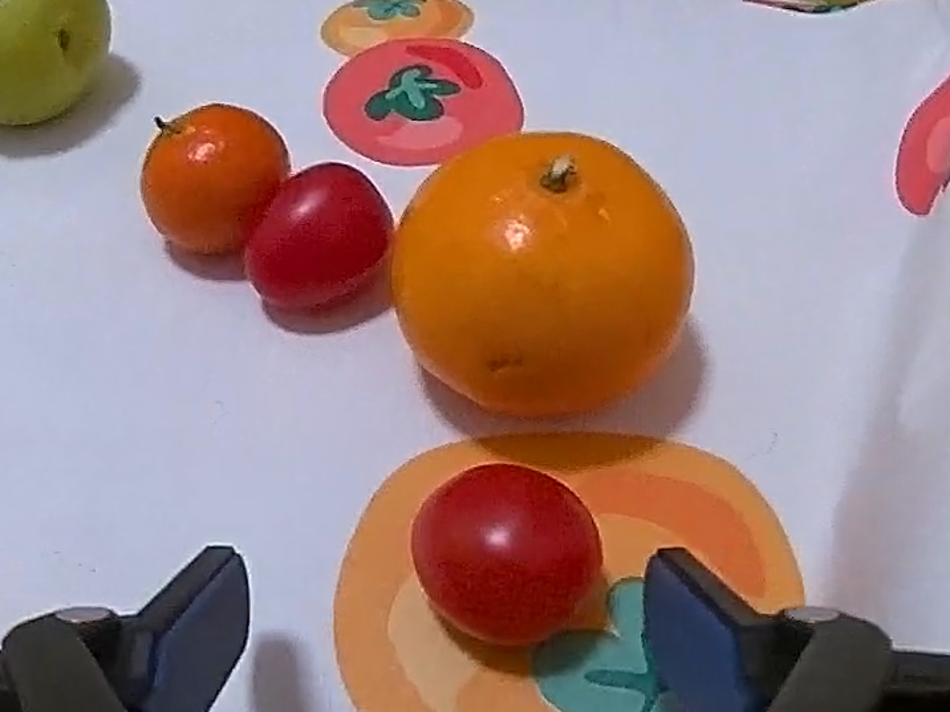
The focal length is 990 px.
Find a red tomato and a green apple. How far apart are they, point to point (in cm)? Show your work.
Red tomato: pixel (506, 553), depth ≈ 16.4 cm
Green apple: pixel (21, 39), depth ≈ 25.0 cm
Difference across the image ≈ 17.4 cm
Depth difference = 25.0 − 16.4 = 8.6 cm
Distance = √(difference across the image² + depth difference²) = √(17.4² + 8.6²) = 19.4 cm
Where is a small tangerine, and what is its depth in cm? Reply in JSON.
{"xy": [214, 178], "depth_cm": 22.3}
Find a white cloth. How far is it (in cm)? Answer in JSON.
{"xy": [25, 341], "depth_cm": 22.3}
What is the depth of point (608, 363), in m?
0.185
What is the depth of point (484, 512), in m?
0.168
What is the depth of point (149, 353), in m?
0.221
